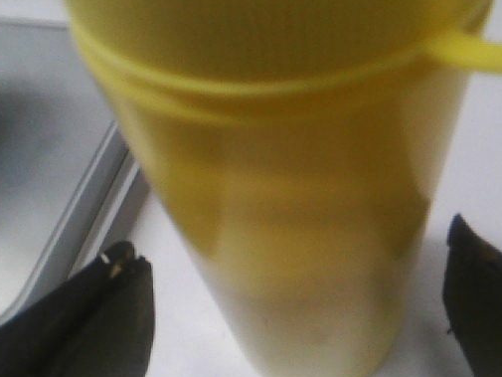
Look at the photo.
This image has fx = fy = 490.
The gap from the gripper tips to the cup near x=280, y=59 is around 6.9 centimetres.
